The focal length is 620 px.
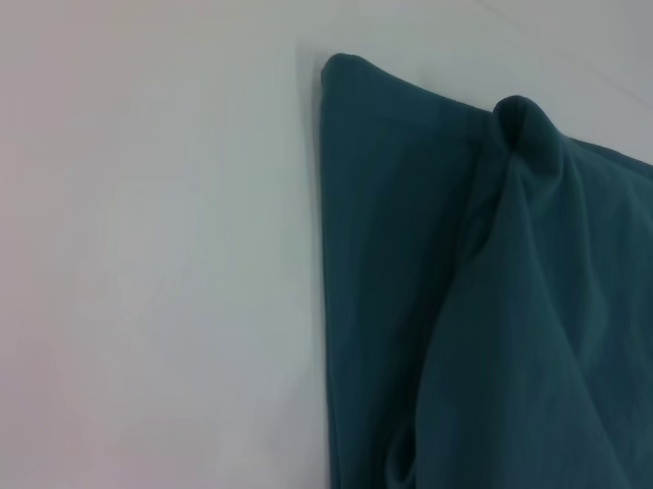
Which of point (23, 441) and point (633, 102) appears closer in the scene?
point (23, 441)

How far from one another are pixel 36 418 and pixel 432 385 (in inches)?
5.07

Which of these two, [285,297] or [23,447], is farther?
[285,297]

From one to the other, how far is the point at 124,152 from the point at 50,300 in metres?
0.057

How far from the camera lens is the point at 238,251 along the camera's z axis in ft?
0.722

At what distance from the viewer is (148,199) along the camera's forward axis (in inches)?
8.28

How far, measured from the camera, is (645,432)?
10.73 inches

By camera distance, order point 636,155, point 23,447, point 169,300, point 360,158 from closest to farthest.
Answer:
point 23,447 → point 169,300 → point 360,158 → point 636,155

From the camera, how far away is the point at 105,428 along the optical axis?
18.0cm

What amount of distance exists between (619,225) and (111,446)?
0.845 ft

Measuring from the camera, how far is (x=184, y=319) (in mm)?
202

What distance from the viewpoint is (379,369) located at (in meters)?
0.229

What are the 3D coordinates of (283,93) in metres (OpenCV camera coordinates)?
(-0.015, -0.064, 0.255)

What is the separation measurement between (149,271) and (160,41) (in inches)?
3.61

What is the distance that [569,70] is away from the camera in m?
0.367

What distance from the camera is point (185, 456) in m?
0.188

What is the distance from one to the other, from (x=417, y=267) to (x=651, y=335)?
0.410 feet

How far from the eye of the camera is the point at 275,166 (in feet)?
0.788

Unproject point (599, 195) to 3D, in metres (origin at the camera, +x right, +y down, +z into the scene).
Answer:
(0.139, -0.027, 0.312)

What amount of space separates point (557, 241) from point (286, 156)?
0.130m

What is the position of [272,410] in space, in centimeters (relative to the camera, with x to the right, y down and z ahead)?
(-1.5, 5.4, 20.6)

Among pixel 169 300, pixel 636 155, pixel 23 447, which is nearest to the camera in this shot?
pixel 23 447

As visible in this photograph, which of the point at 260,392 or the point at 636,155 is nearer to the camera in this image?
the point at 260,392
